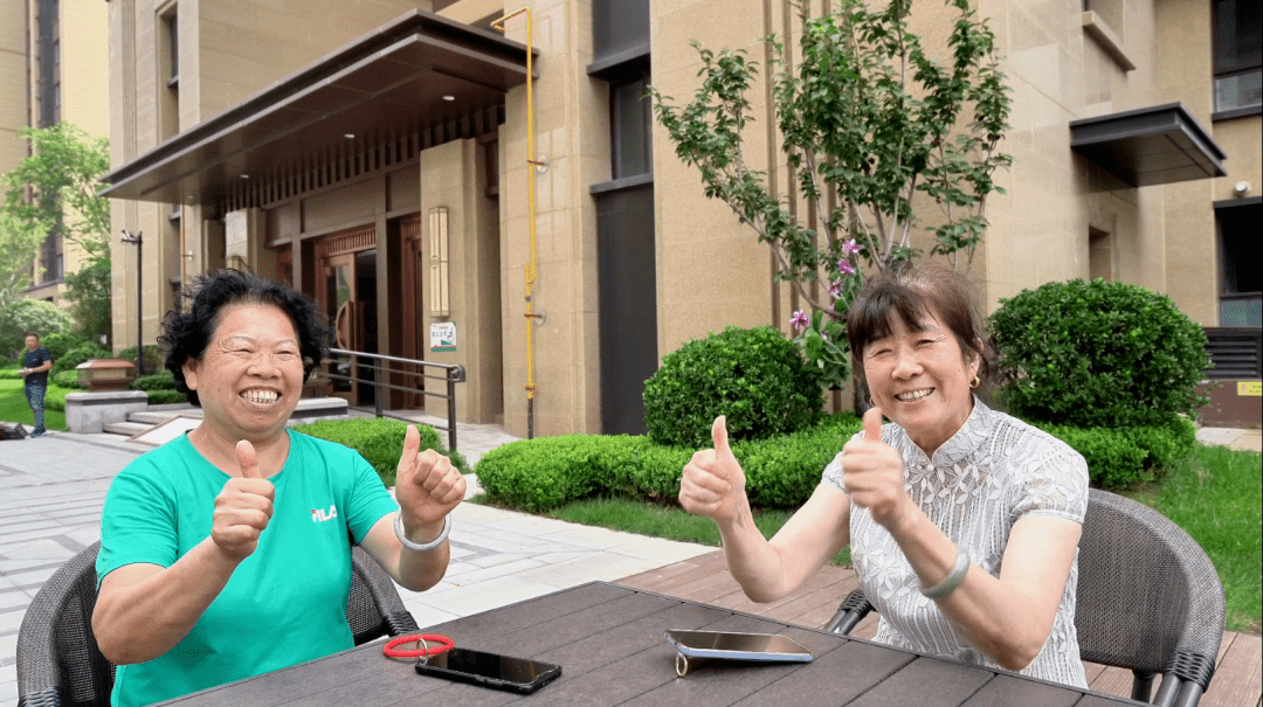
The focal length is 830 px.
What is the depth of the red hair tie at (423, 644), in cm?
157.5
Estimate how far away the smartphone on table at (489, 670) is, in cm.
146.1
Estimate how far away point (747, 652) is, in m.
1.503
